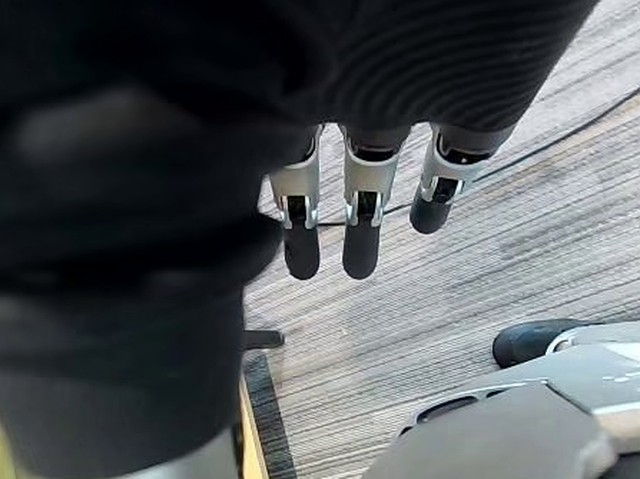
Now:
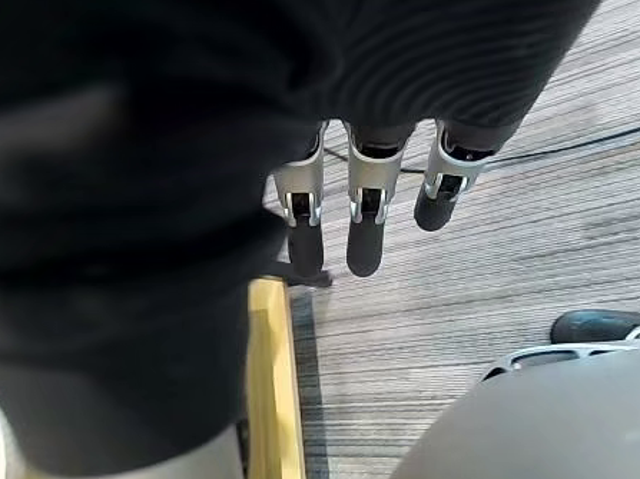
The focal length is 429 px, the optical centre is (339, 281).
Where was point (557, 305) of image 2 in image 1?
[494, 324]
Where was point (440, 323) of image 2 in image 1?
[392, 361]
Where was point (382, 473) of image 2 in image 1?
out of view
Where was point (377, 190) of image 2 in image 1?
on the gripper
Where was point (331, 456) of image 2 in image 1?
out of view
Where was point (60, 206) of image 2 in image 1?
on the gripper
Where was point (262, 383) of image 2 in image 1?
hidden
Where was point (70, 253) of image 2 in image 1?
on the gripper
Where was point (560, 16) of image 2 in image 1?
on the gripper
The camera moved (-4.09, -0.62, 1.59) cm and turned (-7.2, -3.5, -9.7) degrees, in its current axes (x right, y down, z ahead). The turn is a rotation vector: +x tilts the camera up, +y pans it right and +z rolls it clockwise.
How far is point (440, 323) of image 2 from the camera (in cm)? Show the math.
In image 1: (392, 361)
Lens distortion: small
With the camera's turn undone = (392, 361) rotated by (7.2, 3.5, 9.7) degrees = (408, 317)
Parallax in x = 408 − 440 = -32 px
Pixels from centre = 408 − 339 = 69 px
Depth = (focal length × move right − pixels from centre × move ahead) / parallax = (429 × (-4.09) − 69 × 1.59) / (-32) = (-1754.61 − 109.71) / (-32) = -1864.32 / (-32) = 58.3 cm
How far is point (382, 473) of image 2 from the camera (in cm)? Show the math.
In image 1: out of view, so can't triangulate
Depth by eye ≈ 61.2 cm
